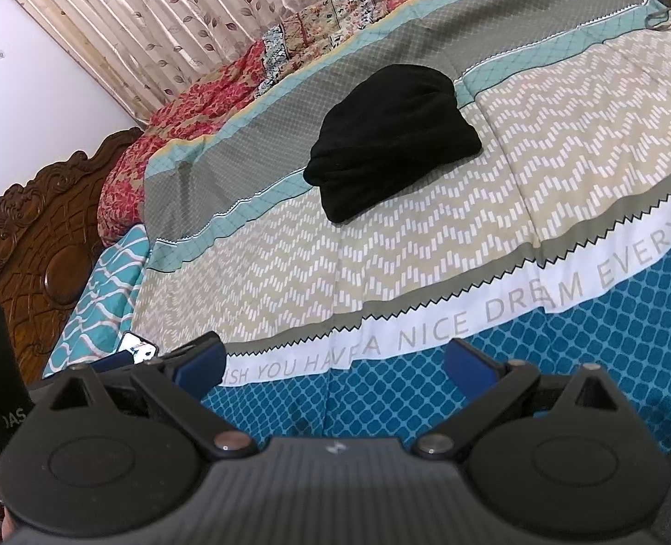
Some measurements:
### Need depth of point (325, 60) from the camera.
65.7 cm

### Need the farther of point (232, 197) and point (115, 80) from the camera.
point (115, 80)

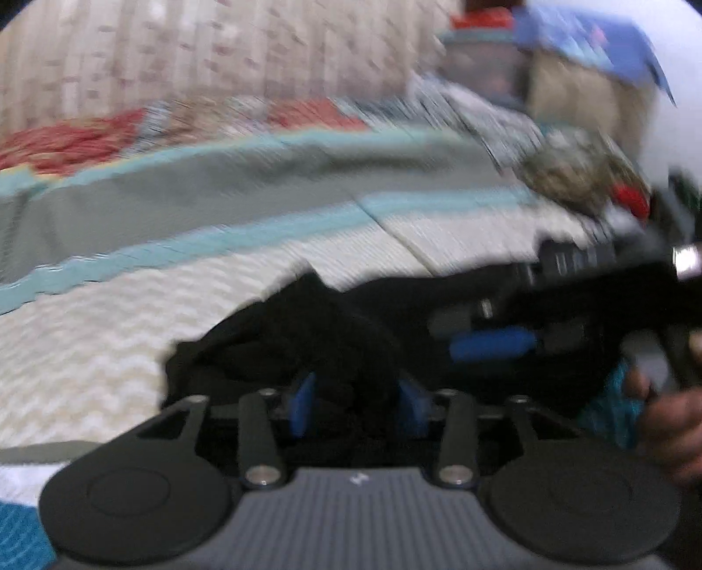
### Need depth of point (309, 256) from the camera.
41.2 cm

### Need the farther of point (343, 217) and point (424, 269) from the camera.
point (343, 217)

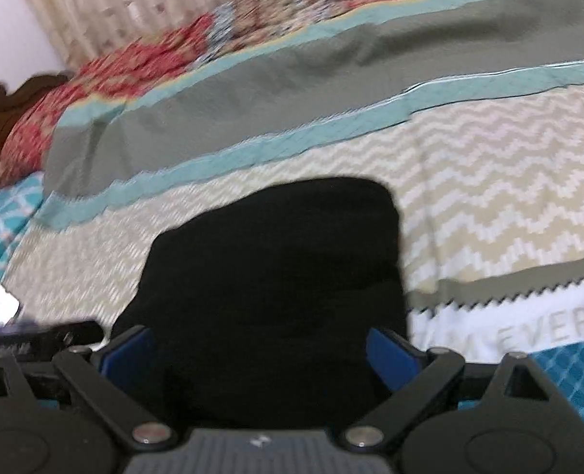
### Need depth of point (151, 176) from the camera.
63.9 cm

### Need the farther of point (253, 47) and point (358, 222) from the camera.
point (253, 47)

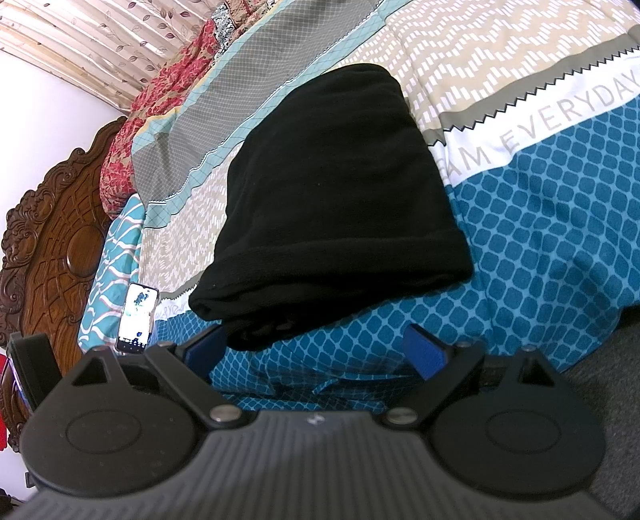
### Need depth of point (277, 27) from the camera.
53.0 cm

### Need the farther of point (418, 184) and point (250, 62) from the camera.
point (250, 62)

